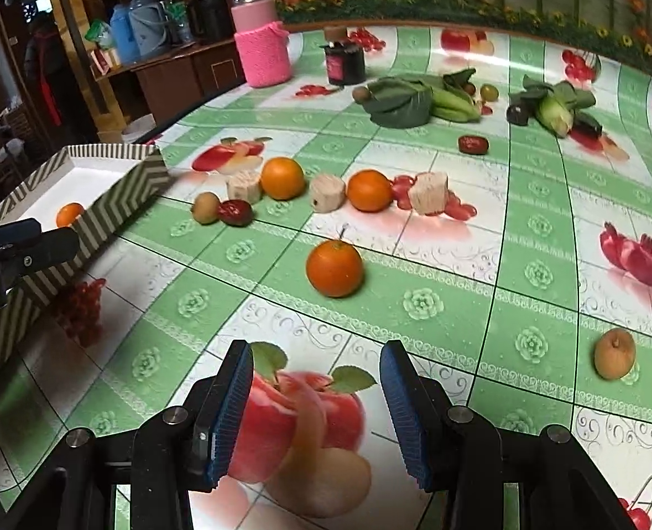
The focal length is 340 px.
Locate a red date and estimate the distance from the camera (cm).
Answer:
(235, 212), 24.4 cm

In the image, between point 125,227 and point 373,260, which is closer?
point 373,260

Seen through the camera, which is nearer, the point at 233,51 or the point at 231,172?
the point at 231,172

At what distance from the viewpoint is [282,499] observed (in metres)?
0.12

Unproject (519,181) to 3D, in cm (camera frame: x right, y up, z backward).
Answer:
(16.5, 7.1, -25.2)

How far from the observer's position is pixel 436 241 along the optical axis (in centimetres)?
21.7

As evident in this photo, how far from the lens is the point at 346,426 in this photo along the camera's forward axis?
0.14 m

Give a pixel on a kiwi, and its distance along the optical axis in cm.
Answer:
(204,207), 24.8 cm

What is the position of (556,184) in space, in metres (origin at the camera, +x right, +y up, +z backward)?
(0.204, 0.070, -0.246)

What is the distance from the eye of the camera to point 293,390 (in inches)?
6.19

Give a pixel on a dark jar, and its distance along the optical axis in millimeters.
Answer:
[344, 62], 422 millimeters

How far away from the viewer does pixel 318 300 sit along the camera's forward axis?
196 millimetres

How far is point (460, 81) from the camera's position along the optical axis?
1.192 feet

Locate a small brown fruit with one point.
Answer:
(614, 353)

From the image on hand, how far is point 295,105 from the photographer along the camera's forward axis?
16.19 inches

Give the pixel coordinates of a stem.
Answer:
(342, 232)

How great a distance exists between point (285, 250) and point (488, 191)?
0.17 meters

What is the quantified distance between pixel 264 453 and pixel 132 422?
78mm

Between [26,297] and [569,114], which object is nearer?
[26,297]

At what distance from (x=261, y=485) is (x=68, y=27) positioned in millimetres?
2537

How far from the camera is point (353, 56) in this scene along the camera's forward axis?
418 millimetres

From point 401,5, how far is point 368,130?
3.577 feet

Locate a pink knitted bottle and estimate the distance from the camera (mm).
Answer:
(260, 37), 426 mm
